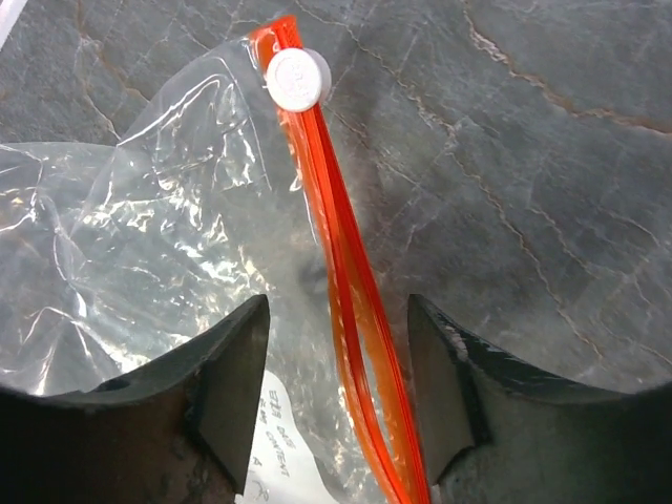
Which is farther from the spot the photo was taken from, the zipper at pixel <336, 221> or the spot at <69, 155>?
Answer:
the spot at <69, 155>
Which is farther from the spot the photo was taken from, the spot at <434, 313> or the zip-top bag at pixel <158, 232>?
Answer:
the zip-top bag at pixel <158, 232>
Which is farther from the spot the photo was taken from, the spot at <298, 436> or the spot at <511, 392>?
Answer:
the spot at <298, 436>
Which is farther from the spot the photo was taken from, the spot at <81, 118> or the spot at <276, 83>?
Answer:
the spot at <81, 118>
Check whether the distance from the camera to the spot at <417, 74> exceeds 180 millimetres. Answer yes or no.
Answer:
no
